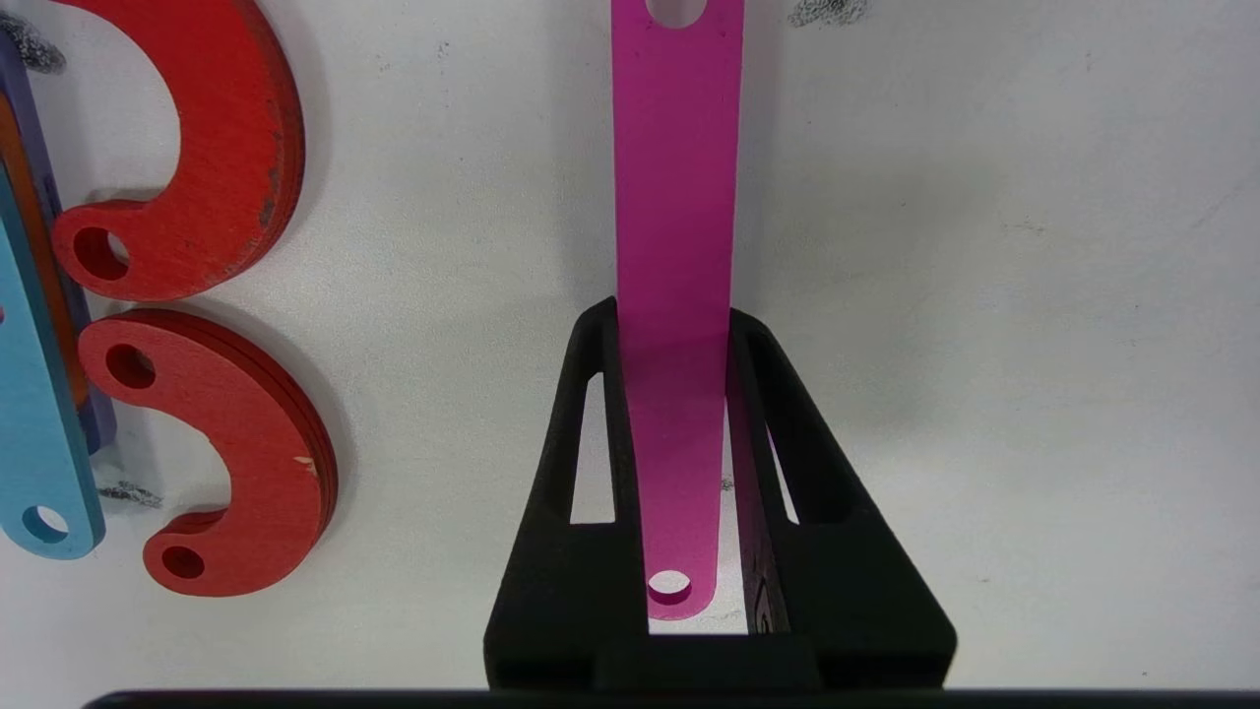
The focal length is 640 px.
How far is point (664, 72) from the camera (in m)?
0.09
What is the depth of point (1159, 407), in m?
0.13
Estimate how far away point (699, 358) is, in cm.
11.1
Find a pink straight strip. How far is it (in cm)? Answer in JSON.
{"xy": [675, 65], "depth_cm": 9.1}
